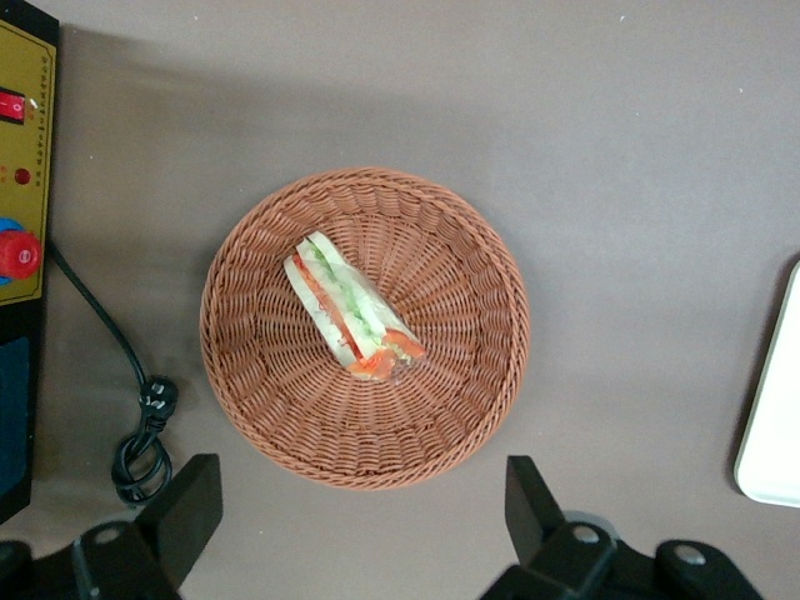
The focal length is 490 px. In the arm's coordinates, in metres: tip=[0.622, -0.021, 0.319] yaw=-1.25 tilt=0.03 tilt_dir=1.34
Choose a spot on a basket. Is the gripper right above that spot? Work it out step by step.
Basket: at (450, 328)
Spot straight below the gripper: (392, 336)
Offset right in the image ≈ 0.051 m
Offset up in the image ≈ -0.015 m
Image right, in the arm's axes = (cos(yaw), sin(yaw)) = (cos(-1.25), sin(-1.25)) = (0.315, -0.949)
Image up, in the arm's axes = (-sin(yaw), cos(yaw)) = (0.949, 0.315)
Move = offset right · image right + offset up · image up = 0.051 · (0.315, -0.949) + (-0.015) · (0.949, 0.315) = (0.002, -0.053) m
Goal = tip + move = (0.622, -0.021) + (0.002, -0.053) = (0.624, -0.074) m
Length of the move = √(0.002² + (-0.053)²) = 0.053 m
Lined up (within 0.02 m)? 0.053 ≥ 0.02, so no
